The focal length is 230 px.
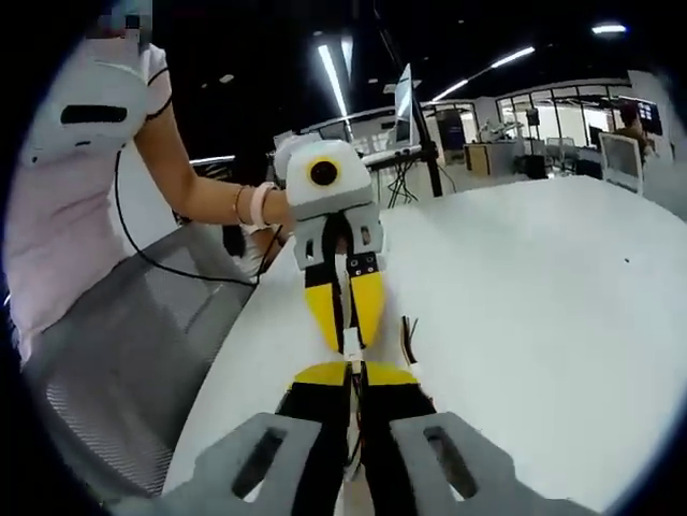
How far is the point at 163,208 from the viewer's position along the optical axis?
7.377 feet

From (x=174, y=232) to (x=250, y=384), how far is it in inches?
11.19

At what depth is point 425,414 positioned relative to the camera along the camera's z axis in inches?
2.47

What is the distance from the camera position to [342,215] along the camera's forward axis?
0.213 metres

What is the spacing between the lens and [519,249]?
0.262 meters

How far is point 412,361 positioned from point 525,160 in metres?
5.122

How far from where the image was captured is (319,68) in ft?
9.238

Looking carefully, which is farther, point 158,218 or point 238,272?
point 158,218

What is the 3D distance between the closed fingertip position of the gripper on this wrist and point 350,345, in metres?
0.013

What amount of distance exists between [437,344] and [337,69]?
4582 mm

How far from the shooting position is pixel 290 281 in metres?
0.381

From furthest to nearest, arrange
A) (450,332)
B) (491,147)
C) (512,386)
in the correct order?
(491,147) → (450,332) → (512,386)

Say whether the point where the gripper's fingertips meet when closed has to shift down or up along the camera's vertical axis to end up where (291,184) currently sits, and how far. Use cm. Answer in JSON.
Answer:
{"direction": "up", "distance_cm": 12.5}

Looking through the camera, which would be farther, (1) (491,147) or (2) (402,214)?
(1) (491,147)

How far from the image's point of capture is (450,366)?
0.516ft

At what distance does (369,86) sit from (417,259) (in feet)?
17.807

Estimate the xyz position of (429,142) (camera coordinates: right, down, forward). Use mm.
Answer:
(258, -388, 629)

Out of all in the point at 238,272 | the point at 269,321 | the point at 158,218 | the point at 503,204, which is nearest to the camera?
the point at 269,321

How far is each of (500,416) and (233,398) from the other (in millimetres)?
234

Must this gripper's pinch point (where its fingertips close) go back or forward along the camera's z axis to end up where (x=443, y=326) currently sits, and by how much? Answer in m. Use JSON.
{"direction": "forward", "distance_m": 0.070}

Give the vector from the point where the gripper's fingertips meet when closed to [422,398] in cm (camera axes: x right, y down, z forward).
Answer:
(1.6, -0.3, -5.5)

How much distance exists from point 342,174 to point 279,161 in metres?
0.072

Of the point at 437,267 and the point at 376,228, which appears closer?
the point at 376,228

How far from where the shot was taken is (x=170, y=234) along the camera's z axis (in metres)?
0.290

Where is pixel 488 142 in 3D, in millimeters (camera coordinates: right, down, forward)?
(2980, -2578, 3706)

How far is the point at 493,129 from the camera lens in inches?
149.68

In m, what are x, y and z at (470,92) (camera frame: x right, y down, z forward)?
(3.232, -4.546, 4.167)
